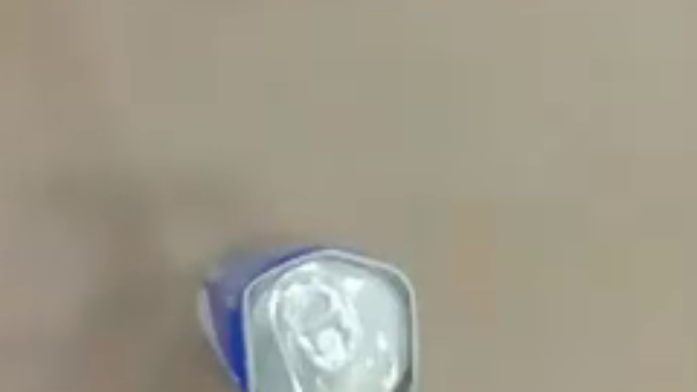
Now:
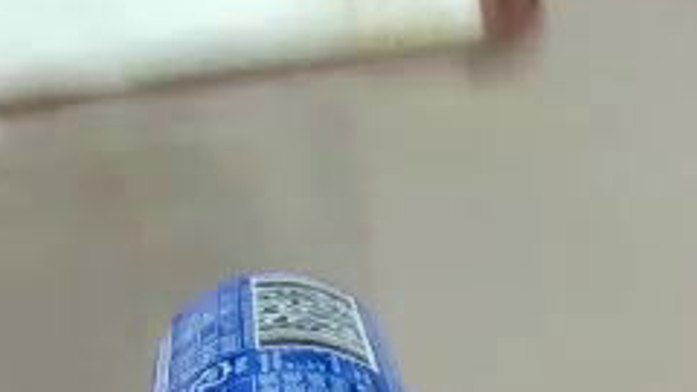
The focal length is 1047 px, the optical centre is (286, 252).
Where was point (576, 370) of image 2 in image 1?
[378, 79]
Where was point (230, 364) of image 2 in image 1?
moved
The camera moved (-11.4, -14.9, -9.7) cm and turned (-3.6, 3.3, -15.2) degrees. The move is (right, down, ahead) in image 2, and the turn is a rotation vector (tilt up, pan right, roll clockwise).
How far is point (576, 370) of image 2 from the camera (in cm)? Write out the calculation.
In image 1: (378, 79)
Lens distortion: too large to triangulate
Estimated depth ≈ 52.1 cm
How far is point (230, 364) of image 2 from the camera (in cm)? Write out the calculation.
In image 1: it moved, so can't triangulate
Estimated depth ≈ 15.8 cm
